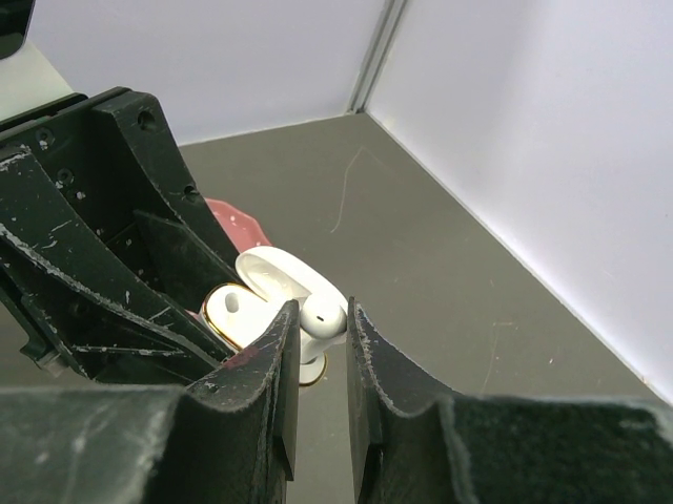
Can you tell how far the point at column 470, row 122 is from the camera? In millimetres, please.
713 mm, roughly.
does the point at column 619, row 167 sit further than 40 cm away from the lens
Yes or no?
Yes.
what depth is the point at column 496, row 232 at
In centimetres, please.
About 73.1 cm.
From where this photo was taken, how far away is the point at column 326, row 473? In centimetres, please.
That's 39.3 cm.
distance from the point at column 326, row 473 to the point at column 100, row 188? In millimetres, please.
Around 343 mm, point to point.
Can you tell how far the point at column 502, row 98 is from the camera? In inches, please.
Close to 26.0 in.
